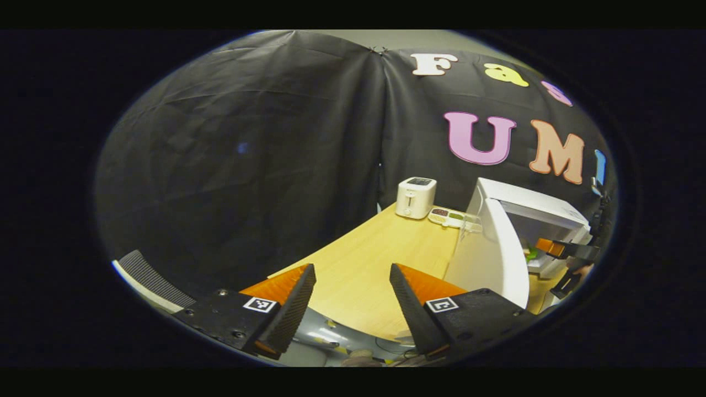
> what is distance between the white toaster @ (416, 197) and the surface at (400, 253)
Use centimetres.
24.9
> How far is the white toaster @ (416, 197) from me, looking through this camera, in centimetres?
58.5
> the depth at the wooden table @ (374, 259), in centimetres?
41.1
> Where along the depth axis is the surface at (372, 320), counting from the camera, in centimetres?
24.3
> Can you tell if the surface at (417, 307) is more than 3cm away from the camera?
yep
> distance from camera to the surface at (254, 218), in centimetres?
49.6
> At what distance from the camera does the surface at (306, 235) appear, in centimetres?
65.7
